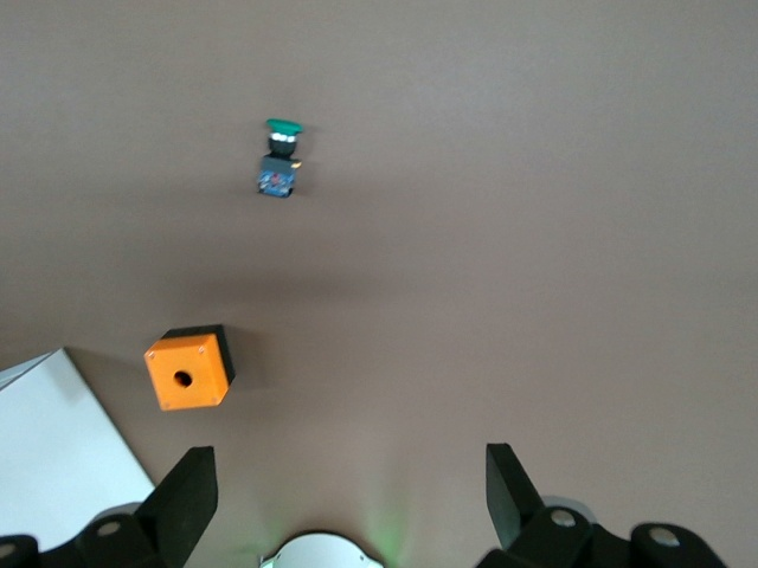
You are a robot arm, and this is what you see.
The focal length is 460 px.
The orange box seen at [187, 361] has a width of 9cm.
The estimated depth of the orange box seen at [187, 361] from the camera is 52cm.
